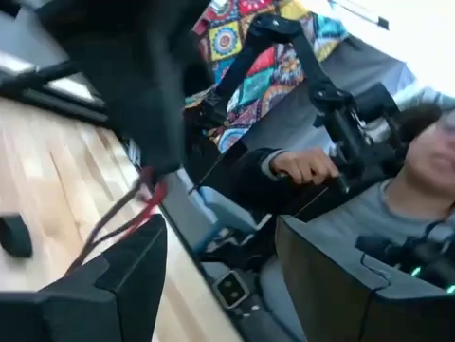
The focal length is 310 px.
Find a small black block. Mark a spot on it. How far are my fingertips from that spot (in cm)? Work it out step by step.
Where the fingertips would meet: pixel (223, 227), depth ≈ 11.0 cm
Small black block: pixel (12, 229), depth ≈ 31.0 cm
Ahead = object depth - fingertip depth = 31.0 - 11.0 = 20.0 cm
Right of the fingertips ≈ -19.5 cm
Down from the fingertips ≈ 3.7 cm
Straight-line distance = √(ahead² + right² + down²) = √(20.0² + (-19.5)² + 3.7²) = 28.2 cm
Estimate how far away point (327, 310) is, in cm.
7.3
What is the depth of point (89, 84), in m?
0.128
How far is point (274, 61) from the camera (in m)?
2.370
